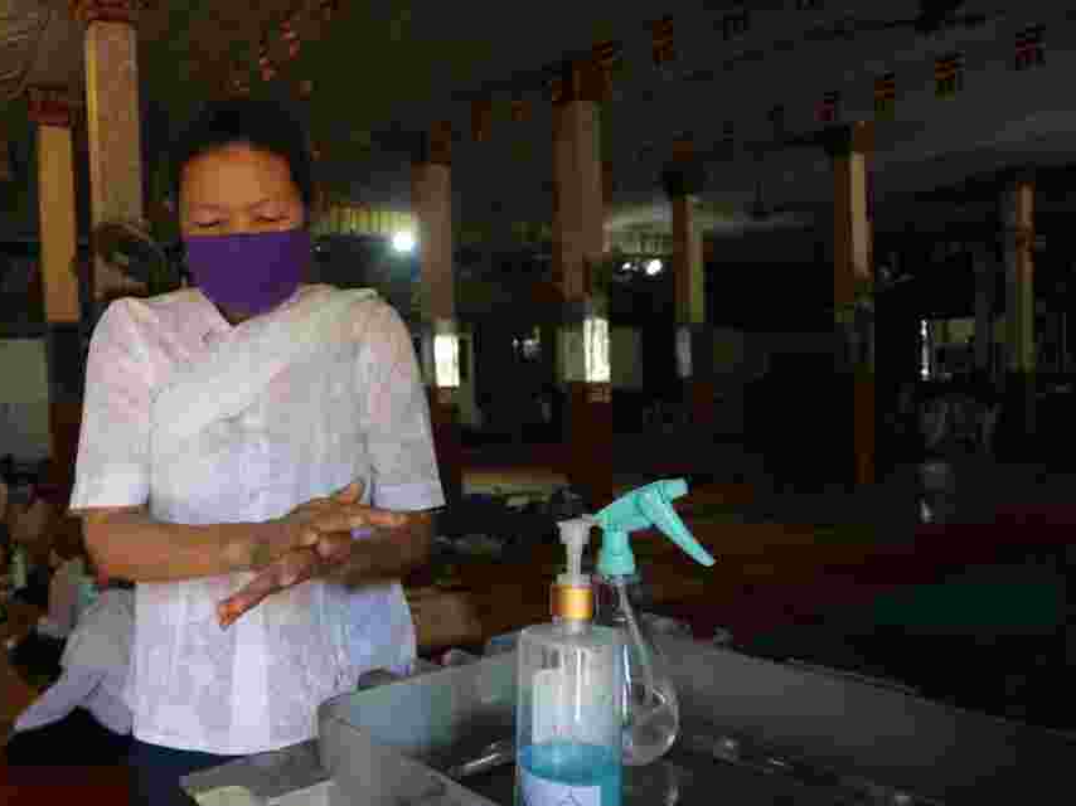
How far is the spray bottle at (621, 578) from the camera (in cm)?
100.7
